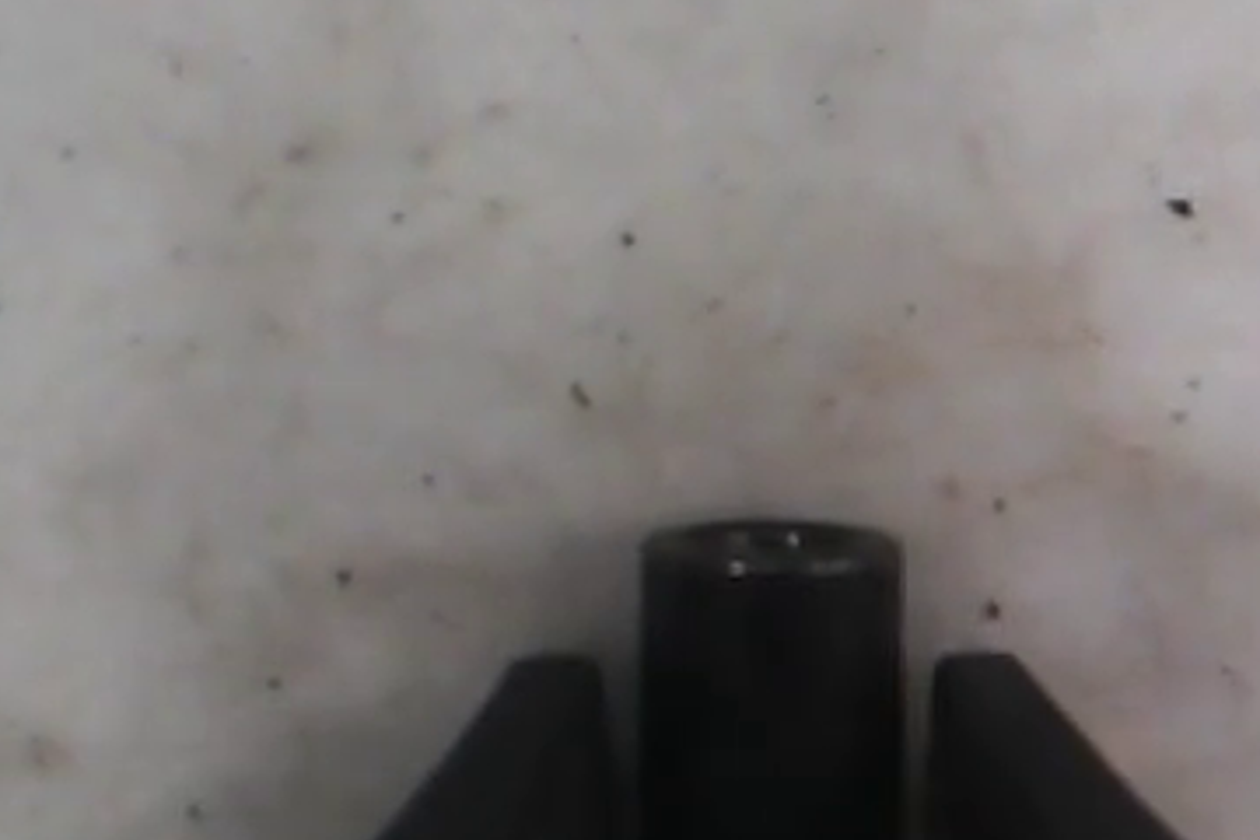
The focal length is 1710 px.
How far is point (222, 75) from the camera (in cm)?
11.5
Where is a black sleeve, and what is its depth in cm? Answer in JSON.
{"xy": [768, 792], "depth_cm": 10.3}
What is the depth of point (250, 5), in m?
0.115
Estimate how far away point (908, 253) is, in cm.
11.9
